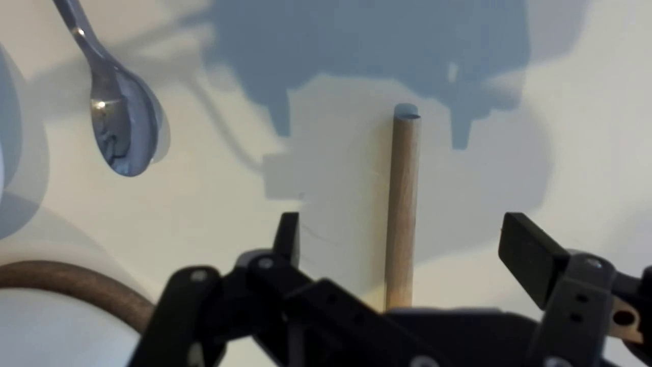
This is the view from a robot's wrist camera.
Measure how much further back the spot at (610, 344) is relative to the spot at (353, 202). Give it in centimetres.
3.6 cm
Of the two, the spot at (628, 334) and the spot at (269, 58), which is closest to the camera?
The spot at (628, 334)
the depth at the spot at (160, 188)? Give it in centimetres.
22.5 cm
